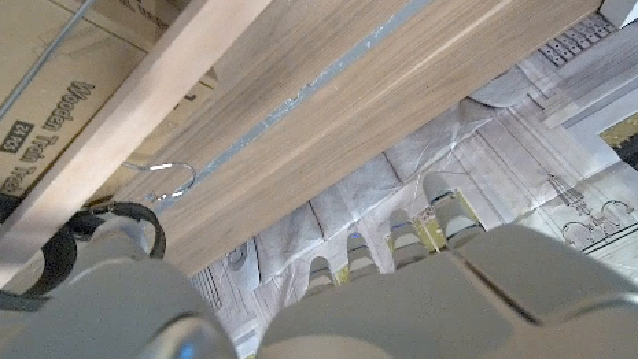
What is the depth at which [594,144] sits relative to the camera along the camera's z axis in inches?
16.77

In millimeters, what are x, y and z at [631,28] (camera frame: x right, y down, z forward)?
(476, -211, 470)

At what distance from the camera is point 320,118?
43.3 centimetres

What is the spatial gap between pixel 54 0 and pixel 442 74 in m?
0.448

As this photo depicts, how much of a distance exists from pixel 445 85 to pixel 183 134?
0.395 metres

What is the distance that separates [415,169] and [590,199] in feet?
0.812

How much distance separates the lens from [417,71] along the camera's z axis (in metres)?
0.437

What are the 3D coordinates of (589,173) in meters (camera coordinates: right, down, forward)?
(0.372, -0.007, 0.414)

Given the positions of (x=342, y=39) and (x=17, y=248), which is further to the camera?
(x=342, y=39)

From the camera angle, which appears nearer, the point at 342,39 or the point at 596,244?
the point at 342,39

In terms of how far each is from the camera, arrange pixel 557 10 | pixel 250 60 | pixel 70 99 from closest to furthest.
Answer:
1. pixel 70 99
2. pixel 250 60
3. pixel 557 10

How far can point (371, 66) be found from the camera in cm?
38.8

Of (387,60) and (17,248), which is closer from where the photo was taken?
(17,248)

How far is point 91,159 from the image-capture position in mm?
224

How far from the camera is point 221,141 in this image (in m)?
0.391

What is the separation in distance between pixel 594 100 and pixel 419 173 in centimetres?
26.5

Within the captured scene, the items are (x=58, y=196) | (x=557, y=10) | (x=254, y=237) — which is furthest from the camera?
(x=254, y=237)

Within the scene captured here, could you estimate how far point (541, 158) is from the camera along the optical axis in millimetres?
452

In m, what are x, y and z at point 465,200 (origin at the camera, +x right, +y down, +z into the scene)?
(0.235, 0.032, 0.484)

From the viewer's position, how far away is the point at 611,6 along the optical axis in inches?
18.39

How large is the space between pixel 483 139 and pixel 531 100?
0.090m

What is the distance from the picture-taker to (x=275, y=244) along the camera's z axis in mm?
677

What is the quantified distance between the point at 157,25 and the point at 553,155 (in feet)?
1.685
